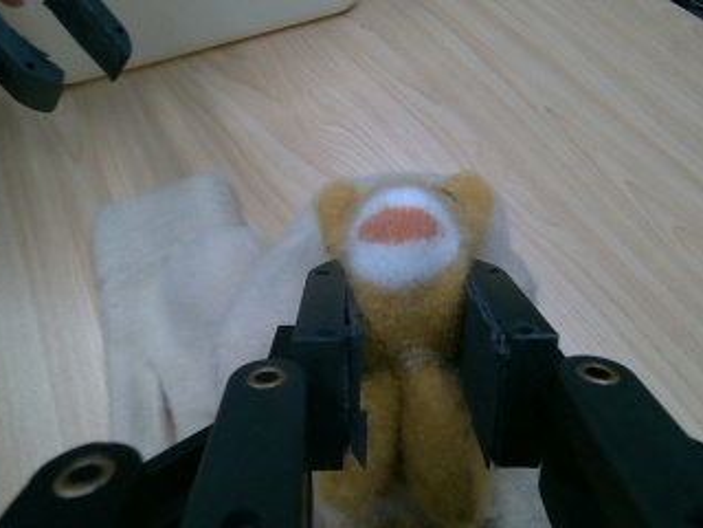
In this picture, how far from the camera is the bin near 227,23? Measure in millimeters. 350 mm
In this picture, how far from the camera is pixel 51,276? Measure in millimeters. 258 mm
In this picture, how far from the camera is pixel 614,280? Measure in millimeters. 253 mm
